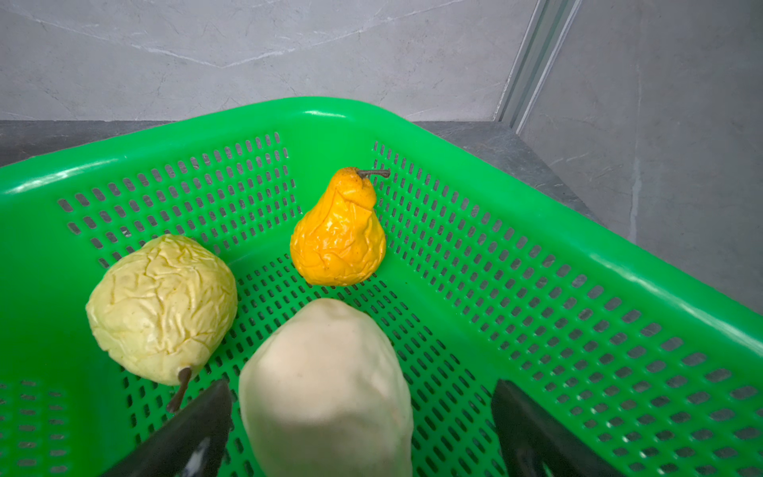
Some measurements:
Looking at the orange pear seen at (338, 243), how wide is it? ~0.06 m.
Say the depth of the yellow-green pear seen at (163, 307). ~0.13 m.
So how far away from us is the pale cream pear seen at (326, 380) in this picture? ~0.10 m.
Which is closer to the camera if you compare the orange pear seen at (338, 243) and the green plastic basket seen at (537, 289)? The green plastic basket.
